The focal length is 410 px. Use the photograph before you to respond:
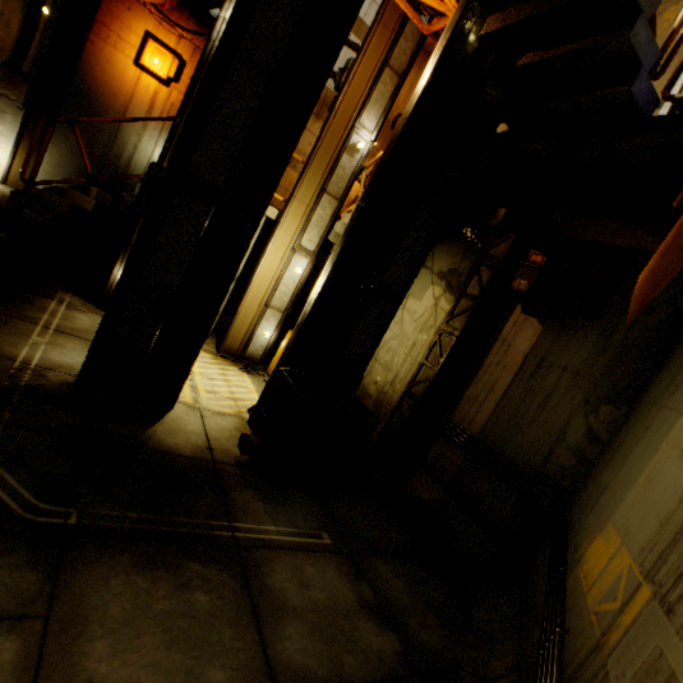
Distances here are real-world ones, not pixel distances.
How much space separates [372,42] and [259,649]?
35.0 feet

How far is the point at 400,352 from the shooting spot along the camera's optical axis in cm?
960

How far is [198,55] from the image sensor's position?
10191 mm

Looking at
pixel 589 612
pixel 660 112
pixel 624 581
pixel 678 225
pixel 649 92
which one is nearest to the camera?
pixel 624 581

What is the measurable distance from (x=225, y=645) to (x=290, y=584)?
978mm

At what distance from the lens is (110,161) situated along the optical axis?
33.4 ft

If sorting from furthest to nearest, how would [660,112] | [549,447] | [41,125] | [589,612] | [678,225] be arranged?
1. [41,125]
2. [660,112]
3. [549,447]
4. [678,225]
5. [589,612]

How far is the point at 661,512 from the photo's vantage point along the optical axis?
2.87 m

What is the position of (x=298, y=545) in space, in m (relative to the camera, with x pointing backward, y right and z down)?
(-4.55, -0.48, 2.34)

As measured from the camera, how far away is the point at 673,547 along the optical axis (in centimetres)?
248

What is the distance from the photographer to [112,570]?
3247 mm

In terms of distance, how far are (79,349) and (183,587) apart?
4668 millimetres

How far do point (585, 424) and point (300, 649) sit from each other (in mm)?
4751

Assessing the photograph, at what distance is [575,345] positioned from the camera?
245 inches

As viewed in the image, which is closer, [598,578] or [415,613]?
[598,578]

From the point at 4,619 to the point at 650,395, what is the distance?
6378 mm

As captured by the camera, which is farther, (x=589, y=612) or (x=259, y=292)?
(x=259, y=292)

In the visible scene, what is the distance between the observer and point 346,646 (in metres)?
3.53

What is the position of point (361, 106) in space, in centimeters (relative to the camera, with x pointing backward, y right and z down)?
(-946, 49, -520)

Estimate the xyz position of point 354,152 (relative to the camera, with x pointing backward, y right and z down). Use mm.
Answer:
(-9756, 334, -4335)

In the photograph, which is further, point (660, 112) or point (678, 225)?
point (660, 112)

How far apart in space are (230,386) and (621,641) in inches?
280

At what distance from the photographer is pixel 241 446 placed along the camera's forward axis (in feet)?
17.9
